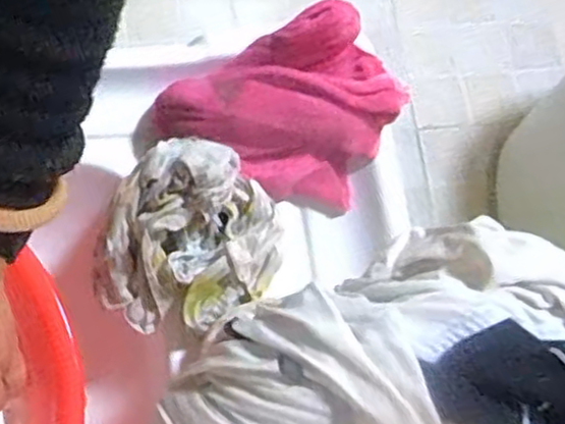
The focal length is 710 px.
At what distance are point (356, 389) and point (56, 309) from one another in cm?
20.9

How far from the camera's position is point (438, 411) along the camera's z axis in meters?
0.331

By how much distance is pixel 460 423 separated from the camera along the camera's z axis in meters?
0.334

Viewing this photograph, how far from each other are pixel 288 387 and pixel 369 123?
20.2 cm

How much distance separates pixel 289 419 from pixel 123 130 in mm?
249

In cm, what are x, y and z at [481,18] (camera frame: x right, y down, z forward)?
(36.8, -37.2, 149.0)

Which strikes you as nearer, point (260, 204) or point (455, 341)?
point (455, 341)

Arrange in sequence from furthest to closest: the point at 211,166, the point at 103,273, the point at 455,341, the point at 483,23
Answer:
the point at 483,23, the point at 103,273, the point at 211,166, the point at 455,341

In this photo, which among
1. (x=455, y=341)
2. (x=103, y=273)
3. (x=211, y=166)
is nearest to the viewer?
(x=455, y=341)

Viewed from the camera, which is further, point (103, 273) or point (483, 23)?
point (483, 23)

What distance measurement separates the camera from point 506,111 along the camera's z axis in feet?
4.634

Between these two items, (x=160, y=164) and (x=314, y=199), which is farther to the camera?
(x=314, y=199)

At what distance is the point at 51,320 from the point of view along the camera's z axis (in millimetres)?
440

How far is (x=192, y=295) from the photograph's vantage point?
442mm

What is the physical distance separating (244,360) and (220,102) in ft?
0.561

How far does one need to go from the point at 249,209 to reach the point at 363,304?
0.136m

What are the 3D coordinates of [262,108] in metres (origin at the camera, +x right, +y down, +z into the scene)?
(-0.015, -0.063, 0.447)

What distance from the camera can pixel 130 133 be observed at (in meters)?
0.494

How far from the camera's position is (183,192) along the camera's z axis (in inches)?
16.80

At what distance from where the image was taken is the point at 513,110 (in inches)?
55.58

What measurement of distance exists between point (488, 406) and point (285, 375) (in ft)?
0.288

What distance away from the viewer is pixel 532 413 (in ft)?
1.091

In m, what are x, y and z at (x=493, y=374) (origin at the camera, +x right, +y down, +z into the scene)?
(0.089, 0.072, 0.337)
